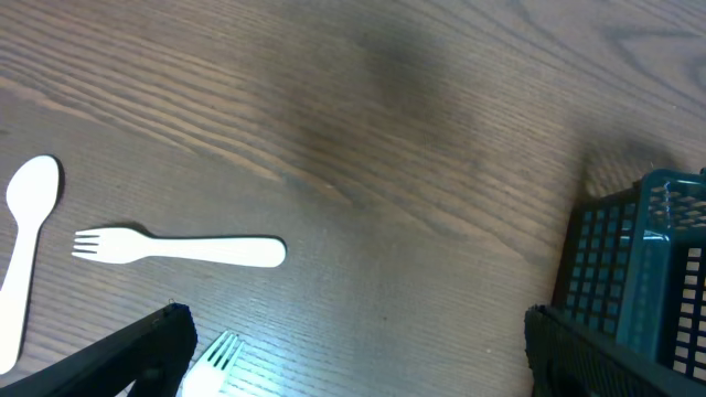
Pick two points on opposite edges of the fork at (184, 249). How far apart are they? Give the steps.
True span: about 16.1 cm
Opposite edges: (75, 242), (285, 256)
Apparent span = sqrt((285 - 75)^2 + (256 - 242)^2) = 210 px
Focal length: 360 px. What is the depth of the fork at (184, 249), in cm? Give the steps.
Distance from the camera = focal length * true span / apparent span = 360 * 16.1 / 210 = 27.6 cm
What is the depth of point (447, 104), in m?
0.328
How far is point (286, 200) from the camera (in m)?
0.298
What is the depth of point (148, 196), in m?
0.285
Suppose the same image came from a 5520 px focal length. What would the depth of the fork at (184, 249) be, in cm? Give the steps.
Distance from the camera = focal length * true span / apparent span = 5520 * 16.1 / 210 = 423.2 cm
